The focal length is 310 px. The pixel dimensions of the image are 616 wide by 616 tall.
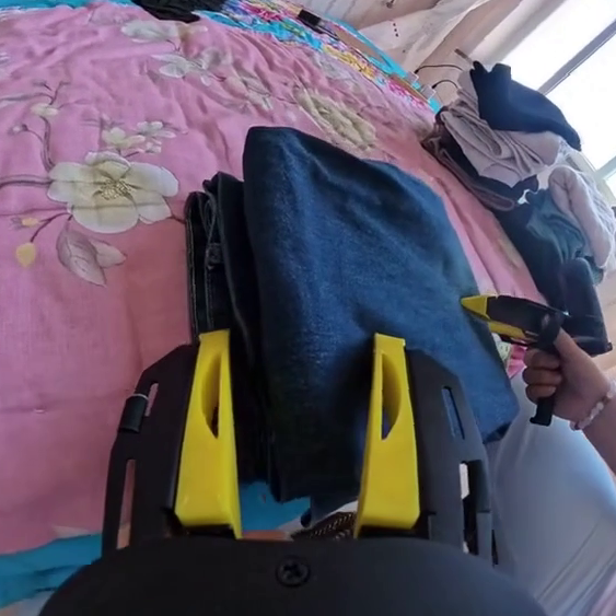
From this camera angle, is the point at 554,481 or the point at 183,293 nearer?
the point at 183,293

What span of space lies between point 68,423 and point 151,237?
154 millimetres

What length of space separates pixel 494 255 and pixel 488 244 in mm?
29

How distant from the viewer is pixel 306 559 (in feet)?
0.146

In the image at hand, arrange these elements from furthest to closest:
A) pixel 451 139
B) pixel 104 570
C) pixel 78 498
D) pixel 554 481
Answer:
1. pixel 451 139
2. pixel 554 481
3. pixel 78 498
4. pixel 104 570

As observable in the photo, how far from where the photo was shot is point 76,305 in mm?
177

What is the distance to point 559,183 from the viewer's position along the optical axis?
0.637 metres

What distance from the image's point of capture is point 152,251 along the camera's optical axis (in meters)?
0.226

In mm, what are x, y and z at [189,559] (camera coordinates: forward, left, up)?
(43, 22, -47)

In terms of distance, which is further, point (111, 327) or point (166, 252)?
point (166, 252)

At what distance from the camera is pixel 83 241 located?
19.9 cm

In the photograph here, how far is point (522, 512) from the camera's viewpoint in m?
0.336

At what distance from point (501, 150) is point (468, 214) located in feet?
0.760

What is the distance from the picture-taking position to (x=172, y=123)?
31.2 cm

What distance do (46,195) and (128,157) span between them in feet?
0.297

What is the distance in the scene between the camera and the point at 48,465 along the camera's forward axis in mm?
132

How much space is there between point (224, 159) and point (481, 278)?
1.540 ft

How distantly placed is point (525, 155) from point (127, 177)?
0.871 m

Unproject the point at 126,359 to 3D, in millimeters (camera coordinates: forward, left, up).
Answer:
(183, 121, -33)

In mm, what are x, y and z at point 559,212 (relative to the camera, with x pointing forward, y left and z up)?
(653, -682, 270)

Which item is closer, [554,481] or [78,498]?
[78,498]

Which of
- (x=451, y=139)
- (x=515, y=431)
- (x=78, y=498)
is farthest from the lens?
(x=451, y=139)

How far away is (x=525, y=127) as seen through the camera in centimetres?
58.2
